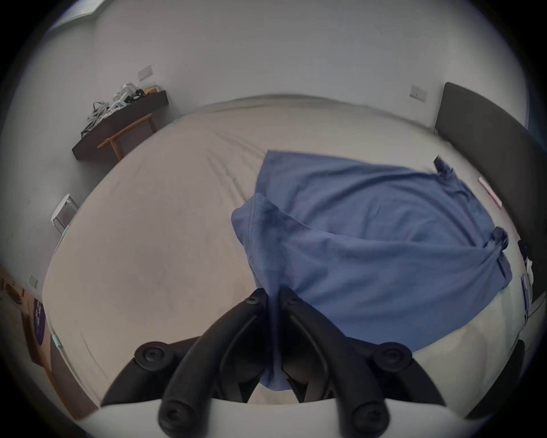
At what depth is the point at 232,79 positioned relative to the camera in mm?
844

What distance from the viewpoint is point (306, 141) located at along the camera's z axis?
400 millimetres

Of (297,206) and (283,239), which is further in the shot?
(297,206)

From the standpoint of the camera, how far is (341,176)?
0.919 feet

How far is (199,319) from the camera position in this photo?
0.144m

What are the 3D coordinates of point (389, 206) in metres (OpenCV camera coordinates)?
(0.193, -0.022, 0.226)

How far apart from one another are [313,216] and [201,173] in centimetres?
25.2

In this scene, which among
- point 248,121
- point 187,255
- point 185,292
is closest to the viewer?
point 185,292

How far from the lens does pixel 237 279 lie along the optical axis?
0.575 ft

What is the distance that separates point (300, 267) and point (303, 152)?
0.895ft

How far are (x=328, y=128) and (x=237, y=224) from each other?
1.551ft

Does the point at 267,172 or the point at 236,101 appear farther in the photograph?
the point at 236,101

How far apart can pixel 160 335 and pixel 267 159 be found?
35.6cm

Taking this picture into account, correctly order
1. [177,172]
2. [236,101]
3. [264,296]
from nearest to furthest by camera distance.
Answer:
1. [264,296]
2. [177,172]
3. [236,101]

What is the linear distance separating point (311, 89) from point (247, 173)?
103.5 cm

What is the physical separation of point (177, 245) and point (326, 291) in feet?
0.678

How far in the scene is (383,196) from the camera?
0.795ft

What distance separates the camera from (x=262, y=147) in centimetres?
38.2

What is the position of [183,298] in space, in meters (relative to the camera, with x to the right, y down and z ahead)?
(-0.107, 0.094, 0.158)

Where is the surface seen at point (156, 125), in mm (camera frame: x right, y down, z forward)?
(-1105, -889, 1098)

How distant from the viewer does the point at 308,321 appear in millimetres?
68

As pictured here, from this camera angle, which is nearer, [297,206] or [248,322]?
[248,322]

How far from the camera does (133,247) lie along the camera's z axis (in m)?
0.202
